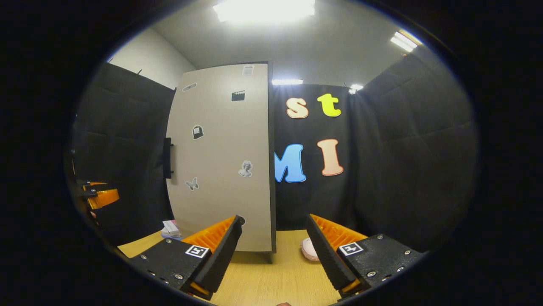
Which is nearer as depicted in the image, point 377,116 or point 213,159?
point 213,159

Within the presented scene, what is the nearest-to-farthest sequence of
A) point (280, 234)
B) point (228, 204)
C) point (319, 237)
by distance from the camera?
1. point (319, 237)
2. point (228, 204)
3. point (280, 234)

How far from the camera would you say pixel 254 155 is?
36.8 cm

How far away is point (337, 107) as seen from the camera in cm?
105.4

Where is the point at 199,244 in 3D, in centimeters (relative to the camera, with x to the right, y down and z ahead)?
(-5.6, 7.7, 7.3)

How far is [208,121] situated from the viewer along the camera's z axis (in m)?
0.357

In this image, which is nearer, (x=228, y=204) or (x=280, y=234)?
(x=228, y=204)

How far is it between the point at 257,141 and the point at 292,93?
99.4 cm

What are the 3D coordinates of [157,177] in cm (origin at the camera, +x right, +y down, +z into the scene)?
(-76.4, 16.0, 65.9)

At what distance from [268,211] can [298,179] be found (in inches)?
23.26

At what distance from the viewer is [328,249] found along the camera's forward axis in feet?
0.232

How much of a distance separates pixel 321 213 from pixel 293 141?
651 mm

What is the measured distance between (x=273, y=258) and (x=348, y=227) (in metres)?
0.690

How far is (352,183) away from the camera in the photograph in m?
0.888

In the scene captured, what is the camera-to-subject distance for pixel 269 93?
1.287 feet

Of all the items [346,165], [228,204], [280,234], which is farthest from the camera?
[346,165]

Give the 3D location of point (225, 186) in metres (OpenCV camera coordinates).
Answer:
(-0.127, 0.093, 0.349)

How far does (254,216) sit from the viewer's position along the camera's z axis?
356 millimetres

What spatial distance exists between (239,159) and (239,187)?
3.47 inches

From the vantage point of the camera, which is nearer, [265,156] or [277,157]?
[265,156]

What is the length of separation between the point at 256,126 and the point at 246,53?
7.509ft

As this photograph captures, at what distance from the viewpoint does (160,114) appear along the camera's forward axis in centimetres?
77.5

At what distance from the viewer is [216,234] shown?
0.094m
